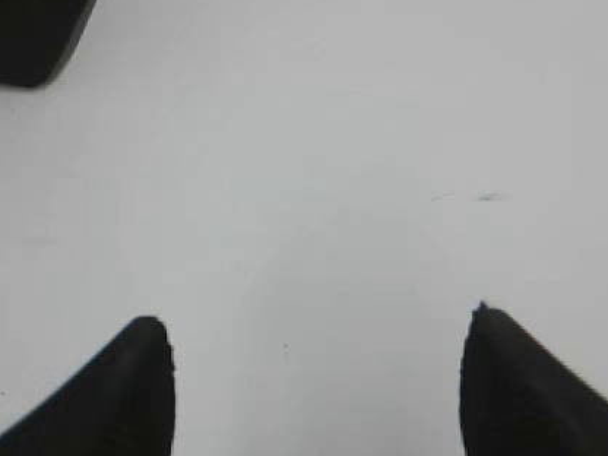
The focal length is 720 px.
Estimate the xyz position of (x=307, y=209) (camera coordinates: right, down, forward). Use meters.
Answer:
(0.002, -0.010, 0.403)

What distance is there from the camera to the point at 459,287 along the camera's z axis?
0.38 metres

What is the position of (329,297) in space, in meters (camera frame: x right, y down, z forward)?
(0.013, 0.036, 0.376)

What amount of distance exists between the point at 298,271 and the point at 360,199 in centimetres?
5.9

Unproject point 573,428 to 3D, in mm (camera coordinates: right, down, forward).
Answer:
(31, 23, 82)

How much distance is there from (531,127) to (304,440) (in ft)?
0.80

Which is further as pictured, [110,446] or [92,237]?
[92,237]

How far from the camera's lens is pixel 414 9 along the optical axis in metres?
0.49

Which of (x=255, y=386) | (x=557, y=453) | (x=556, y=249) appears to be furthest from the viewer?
(x=556, y=249)

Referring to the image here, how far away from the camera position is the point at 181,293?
37.1 centimetres

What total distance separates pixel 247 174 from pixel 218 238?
0.149 ft

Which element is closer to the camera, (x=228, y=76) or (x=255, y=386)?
(x=255, y=386)

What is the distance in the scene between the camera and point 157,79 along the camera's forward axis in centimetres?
44.3

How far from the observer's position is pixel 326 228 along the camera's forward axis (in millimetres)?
397

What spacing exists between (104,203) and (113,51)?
0.11 meters

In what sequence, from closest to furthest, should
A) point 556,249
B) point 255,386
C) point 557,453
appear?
point 557,453 → point 255,386 → point 556,249

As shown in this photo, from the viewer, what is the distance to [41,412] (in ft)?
0.29

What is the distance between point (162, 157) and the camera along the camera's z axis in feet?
1.36

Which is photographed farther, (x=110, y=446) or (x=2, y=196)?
(x=2, y=196)

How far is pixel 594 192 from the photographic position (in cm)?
42.4

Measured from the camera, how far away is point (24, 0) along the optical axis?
397 mm

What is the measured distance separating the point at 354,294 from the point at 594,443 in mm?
299

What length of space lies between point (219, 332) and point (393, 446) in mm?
101
